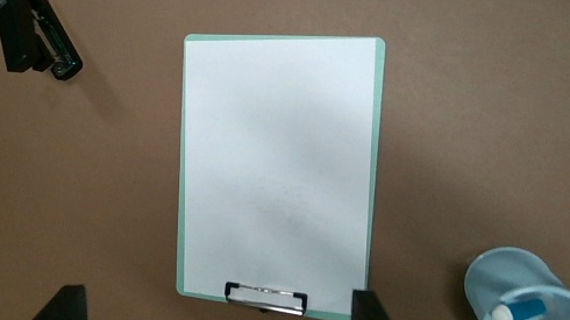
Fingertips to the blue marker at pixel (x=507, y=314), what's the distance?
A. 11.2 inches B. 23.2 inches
A
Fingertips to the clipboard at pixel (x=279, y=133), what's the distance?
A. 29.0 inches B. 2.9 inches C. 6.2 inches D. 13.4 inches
D
